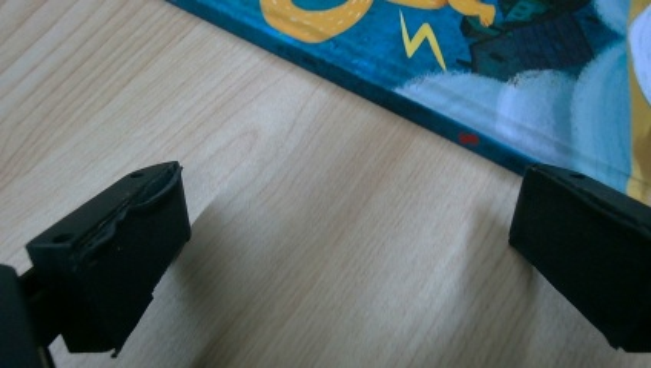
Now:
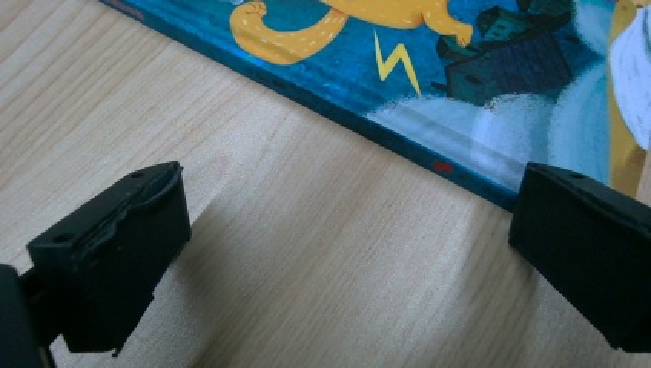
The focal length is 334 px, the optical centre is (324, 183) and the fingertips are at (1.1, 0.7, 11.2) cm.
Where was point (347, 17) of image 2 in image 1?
out of view
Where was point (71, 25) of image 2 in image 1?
[103, 5]
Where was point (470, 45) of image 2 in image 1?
[493, 25]
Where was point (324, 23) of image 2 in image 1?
[352, 3]
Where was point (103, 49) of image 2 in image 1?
[134, 28]
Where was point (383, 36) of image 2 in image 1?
[408, 15]
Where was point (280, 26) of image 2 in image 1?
[309, 6]
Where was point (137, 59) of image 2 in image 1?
[167, 37]
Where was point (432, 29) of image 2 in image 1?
[455, 10]
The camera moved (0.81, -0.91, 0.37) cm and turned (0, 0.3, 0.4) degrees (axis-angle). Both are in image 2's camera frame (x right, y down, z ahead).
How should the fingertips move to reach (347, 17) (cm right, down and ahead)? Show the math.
Match in image 1: out of view, so can't triangulate
Estimated depth ≈ 12.3 cm
Right of the camera = (x - centre x) · depth / focal length = (347 - 324) · 12.3 / 334 = 0.8 cm
Down from the camera = (y - centre y) · depth / focal length = (17 - 183) · 12.3 / 334 = -6.1 cm
Offset = (right, down, depth) - fingertips = (0.8, -6.1, 12.3) - (1.1, 0.7, 11.2) = (-0.3, -6.8, 1.1) cm
Between the fingers? no
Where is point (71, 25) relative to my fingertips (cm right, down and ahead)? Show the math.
Match in image 1: (103, 5)
Lens distortion: small
Without the rotation = (103, 5) rotated by (0, -0.3, -0.4) degrees = (99, 6)
Parallax in x = 99 - 71 = 28 px
Pixels from centre = 99 - 324 = -225 px
Depth = (focal length · move right - pixels from centre · move ahead) / parallax = (334 · 0.81 - (-225) · 0.37) / 28 = (270.54 - (-83.25)) / 28 = 353.79 / 28 = 12.6 cm
Right of the camera ≈ -9.7 cm
Down from the camera ≈ -6.1 cm
Offset = (right, down, depth) - fingertips = (-9.7, -6.1, 12.6) - (1.1, 0.7, 11.2) = (-10.8, -6.8, 1.4) cm
Between the fingers? no
